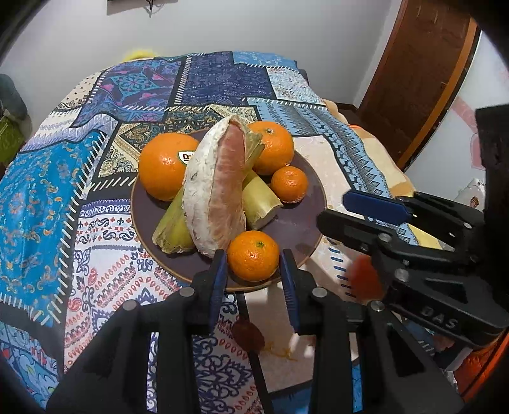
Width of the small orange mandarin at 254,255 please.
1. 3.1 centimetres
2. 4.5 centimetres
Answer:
1
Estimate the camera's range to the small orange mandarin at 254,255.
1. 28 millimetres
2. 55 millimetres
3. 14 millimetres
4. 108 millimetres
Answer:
4
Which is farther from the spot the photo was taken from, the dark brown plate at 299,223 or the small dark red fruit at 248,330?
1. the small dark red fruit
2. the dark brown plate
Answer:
2
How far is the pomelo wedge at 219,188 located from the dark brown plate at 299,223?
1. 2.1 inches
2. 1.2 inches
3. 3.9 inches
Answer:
3
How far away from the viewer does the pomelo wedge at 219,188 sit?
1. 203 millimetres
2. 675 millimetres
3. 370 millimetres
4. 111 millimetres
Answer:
4
